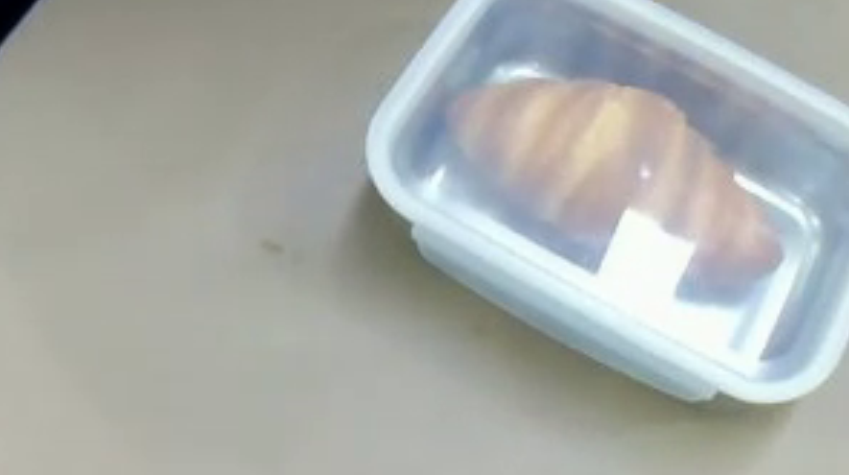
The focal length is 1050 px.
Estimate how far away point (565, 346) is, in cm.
41.7
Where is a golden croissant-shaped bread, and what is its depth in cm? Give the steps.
Position in the image: (579, 151)
Endpoints: (447, 119), (763, 210)
Size in pixels = √((763 − 447)² + (210 − 119)²) = 329 px
Real size ≈ 13.4 cm
Depth = focal length × real size / size in pixels = 1050 × 13.4 / 329 = 42.8 cm
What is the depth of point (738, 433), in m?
0.409
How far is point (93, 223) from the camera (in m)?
0.422
